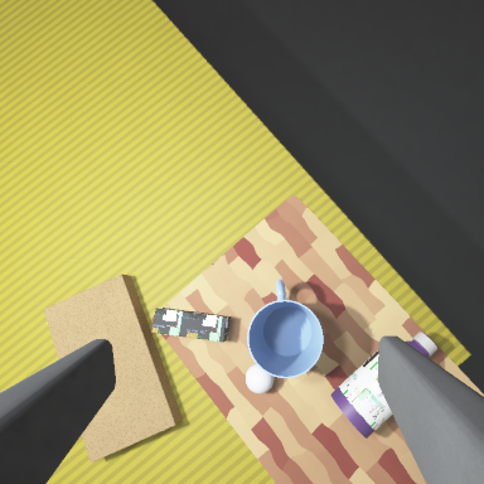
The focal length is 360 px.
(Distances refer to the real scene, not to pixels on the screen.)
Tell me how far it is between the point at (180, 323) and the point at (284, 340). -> 15.1 cm.
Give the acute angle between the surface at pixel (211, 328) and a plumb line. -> 90°.
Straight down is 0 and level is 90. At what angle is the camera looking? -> 13°.
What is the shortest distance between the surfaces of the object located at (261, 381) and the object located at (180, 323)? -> 5.0 cm.
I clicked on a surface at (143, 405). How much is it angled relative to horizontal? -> 0°.
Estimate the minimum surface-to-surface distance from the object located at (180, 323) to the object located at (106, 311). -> 1.4 cm.
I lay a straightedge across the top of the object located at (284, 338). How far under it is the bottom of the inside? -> 10.7 cm.
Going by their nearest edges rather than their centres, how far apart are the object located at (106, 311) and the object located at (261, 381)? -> 10.9 cm.
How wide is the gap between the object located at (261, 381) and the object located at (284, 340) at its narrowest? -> 1.4 cm.
